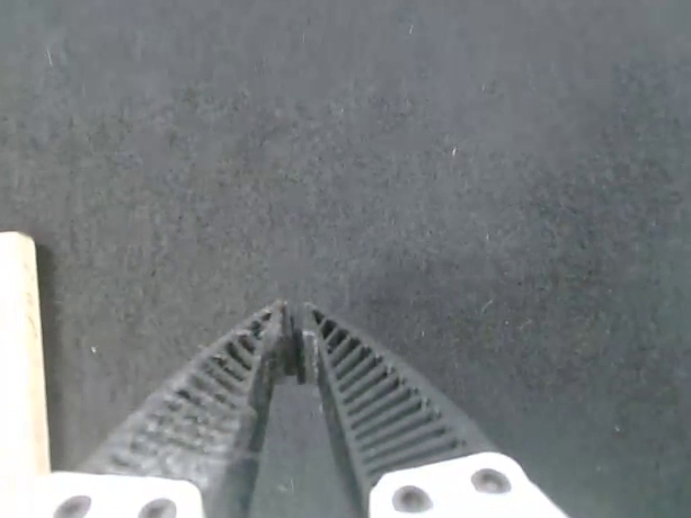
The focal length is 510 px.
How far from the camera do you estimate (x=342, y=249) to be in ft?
0.547

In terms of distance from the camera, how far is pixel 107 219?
0.550 ft

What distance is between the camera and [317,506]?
5.99 inches

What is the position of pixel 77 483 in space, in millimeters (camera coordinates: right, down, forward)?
(-39, 33, 74)

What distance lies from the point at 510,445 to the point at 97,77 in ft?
0.597

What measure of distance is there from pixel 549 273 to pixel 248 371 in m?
0.107

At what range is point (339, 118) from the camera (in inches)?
6.89

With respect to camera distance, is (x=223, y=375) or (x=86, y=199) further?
(x=86, y=199)

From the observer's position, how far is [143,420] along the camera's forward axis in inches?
3.48

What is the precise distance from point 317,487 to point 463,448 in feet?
0.268

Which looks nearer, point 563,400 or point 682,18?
point 563,400

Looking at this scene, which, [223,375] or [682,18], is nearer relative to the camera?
[223,375]

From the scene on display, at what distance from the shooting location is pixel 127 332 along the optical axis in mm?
161

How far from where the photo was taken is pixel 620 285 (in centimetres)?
16.6

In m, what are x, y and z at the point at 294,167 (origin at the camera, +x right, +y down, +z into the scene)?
(-0.017, -0.031, 0.172)

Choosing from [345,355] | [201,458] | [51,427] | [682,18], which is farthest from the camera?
[682,18]

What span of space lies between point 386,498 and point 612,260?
0.127 metres

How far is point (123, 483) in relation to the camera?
0.245 ft

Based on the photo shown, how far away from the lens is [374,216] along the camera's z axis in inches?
6.65

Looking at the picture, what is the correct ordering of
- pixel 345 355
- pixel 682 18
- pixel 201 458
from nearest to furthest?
pixel 201 458, pixel 345 355, pixel 682 18

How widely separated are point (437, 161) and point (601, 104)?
2.36 inches

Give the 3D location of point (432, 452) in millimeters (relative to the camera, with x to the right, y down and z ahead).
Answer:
(14, 31, 84)
